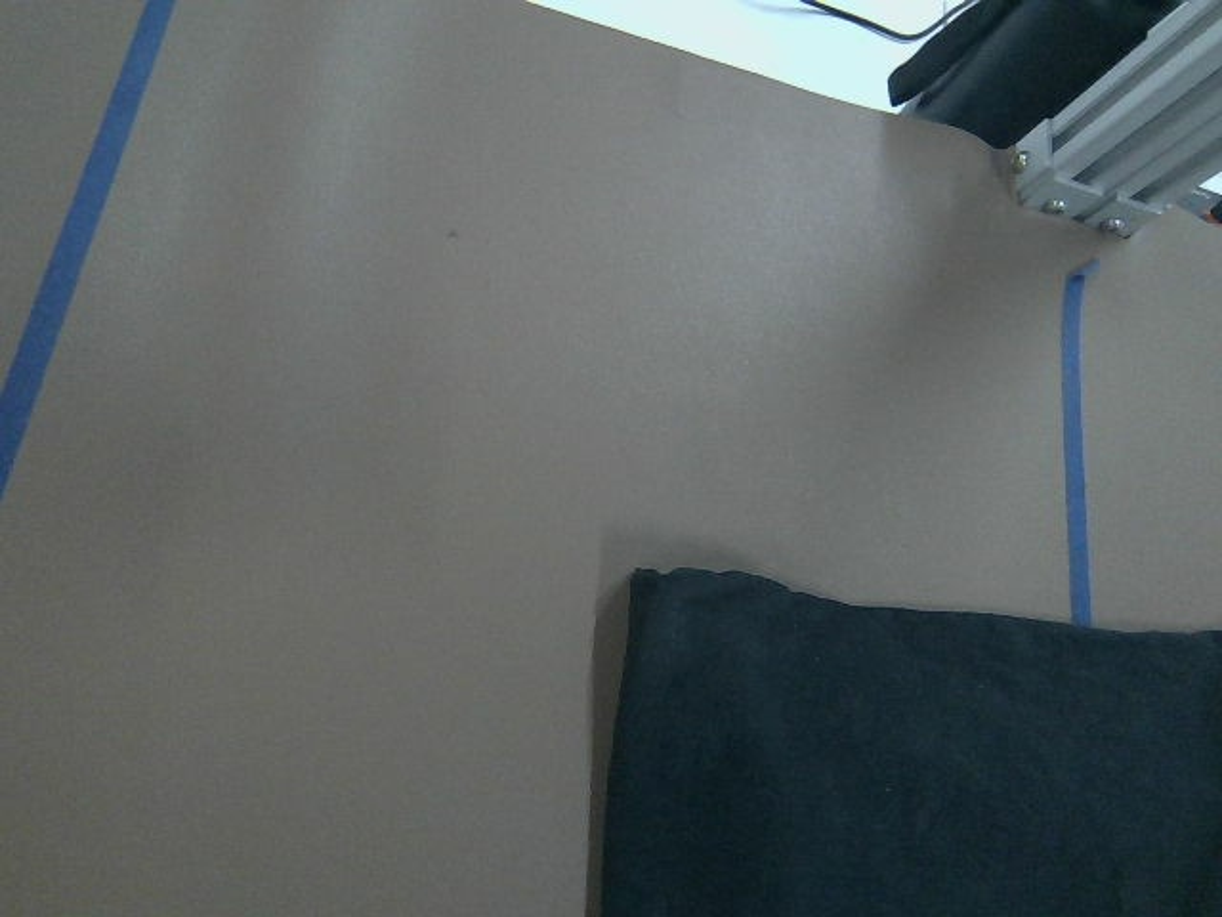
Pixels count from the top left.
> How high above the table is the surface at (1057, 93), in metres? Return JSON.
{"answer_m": 0.033}
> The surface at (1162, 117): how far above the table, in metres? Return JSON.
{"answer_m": 0.073}
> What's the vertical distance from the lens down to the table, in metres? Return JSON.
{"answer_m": 0.303}
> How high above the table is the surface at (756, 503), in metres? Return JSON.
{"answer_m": 0.000}
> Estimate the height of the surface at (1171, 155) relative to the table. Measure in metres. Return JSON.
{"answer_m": 0.058}
